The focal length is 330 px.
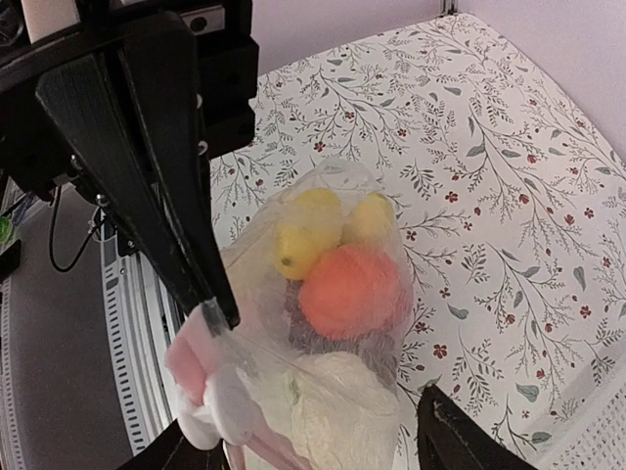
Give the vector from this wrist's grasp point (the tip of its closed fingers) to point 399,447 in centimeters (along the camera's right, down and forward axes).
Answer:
(9.2, 18.2, 21.2)

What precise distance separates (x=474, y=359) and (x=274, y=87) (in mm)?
542

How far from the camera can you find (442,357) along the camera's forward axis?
338mm

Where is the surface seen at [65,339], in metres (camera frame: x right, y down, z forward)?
(-0.436, 0.185, 0.450)

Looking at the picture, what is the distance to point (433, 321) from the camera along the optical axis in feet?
1.172

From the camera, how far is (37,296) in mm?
504

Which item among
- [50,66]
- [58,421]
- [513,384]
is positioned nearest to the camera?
[50,66]

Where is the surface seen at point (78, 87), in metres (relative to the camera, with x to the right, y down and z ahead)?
(-0.059, -0.036, 0.063)

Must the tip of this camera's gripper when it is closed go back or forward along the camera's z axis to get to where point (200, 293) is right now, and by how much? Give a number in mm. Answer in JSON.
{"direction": "back", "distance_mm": 24}

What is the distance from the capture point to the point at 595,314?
0.307 metres

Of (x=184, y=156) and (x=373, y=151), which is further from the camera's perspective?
(x=373, y=151)

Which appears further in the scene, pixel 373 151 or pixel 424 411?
pixel 373 151

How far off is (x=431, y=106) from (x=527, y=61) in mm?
256

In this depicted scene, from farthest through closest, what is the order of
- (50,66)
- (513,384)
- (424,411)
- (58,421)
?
(58,421) → (513,384) → (424,411) → (50,66)

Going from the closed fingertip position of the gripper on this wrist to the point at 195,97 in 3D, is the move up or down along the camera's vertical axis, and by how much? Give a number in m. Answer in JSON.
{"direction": "up", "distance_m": 0.086}

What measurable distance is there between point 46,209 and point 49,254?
136mm

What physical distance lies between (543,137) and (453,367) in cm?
37.1

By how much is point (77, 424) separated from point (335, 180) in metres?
0.566

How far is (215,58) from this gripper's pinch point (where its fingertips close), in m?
0.122

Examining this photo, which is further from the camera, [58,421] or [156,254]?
[58,421]

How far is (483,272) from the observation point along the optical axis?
366 millimetres

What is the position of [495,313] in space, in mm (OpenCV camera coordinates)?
(211, 94, 343)

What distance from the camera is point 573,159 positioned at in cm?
39.5

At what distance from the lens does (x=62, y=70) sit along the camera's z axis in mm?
61

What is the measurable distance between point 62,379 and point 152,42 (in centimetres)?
60.2

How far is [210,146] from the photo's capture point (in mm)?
129

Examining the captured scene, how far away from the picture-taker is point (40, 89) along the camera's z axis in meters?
0.059
